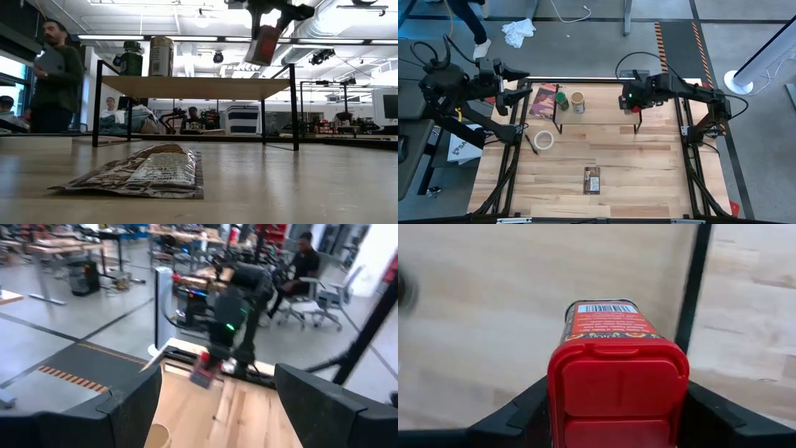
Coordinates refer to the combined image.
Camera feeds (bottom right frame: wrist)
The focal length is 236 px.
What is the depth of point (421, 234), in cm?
24.1
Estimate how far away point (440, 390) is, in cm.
41.2
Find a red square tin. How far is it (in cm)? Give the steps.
Position in the image: (615, 391)
Edges: (547, 384), (687, 384)
Span in pixels = 687 - 547 = 140 px
Real span ≈ 4.5 cm
Depth = focal length × real span / span in pixels = 236 × 4.5 / 140 = 7.6 cm
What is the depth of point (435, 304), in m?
0.241
